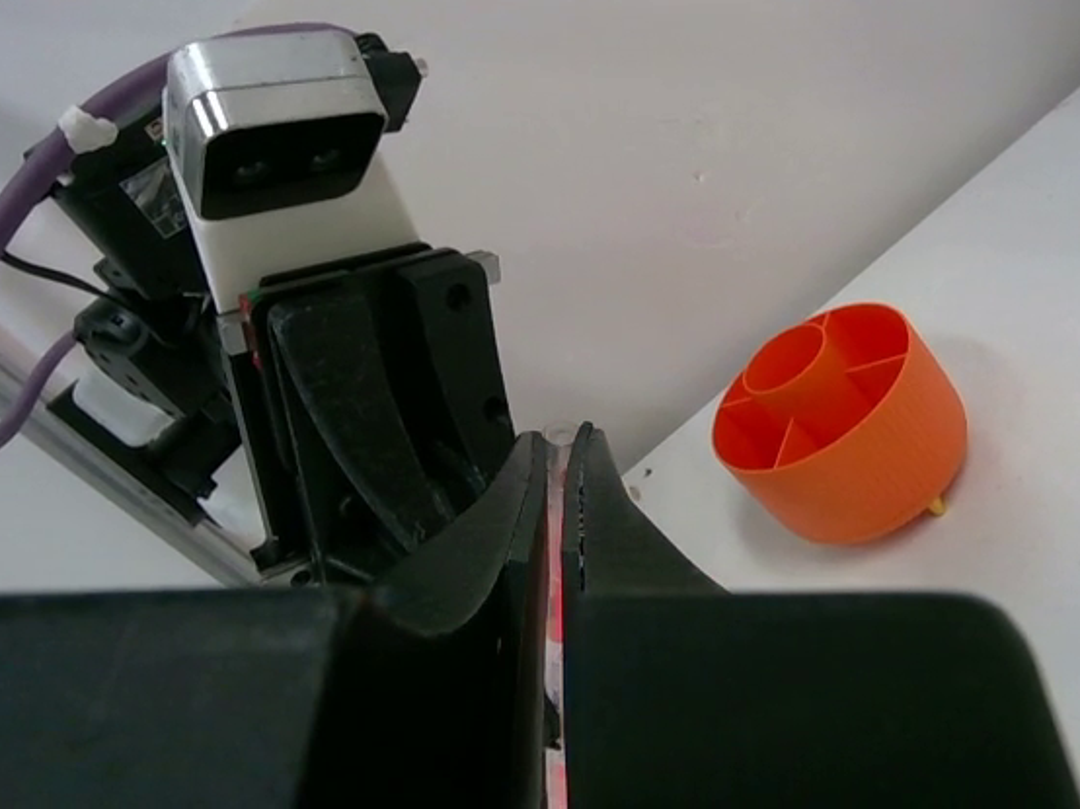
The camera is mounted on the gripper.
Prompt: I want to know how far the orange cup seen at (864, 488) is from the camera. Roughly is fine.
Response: 0.44 m

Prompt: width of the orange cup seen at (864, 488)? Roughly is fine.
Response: 0.14 m

